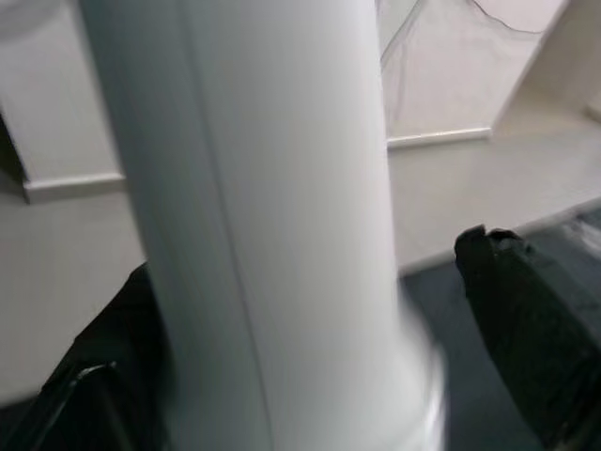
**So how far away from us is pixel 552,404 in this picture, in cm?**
6.4 centimeters

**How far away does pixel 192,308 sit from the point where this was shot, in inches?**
2.4 inches

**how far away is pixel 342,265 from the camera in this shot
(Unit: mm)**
61 millimeters

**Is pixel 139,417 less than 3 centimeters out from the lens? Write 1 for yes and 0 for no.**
0

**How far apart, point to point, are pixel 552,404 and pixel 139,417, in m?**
0.069 meters

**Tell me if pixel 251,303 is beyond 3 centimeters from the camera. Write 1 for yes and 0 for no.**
1

